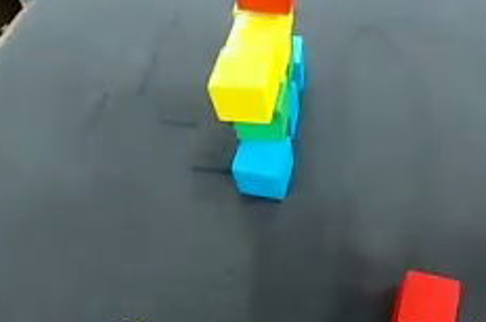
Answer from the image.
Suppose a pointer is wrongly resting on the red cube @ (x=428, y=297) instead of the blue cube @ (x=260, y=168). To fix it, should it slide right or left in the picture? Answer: left
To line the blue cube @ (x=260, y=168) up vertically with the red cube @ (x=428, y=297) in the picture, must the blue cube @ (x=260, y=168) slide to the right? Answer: yes
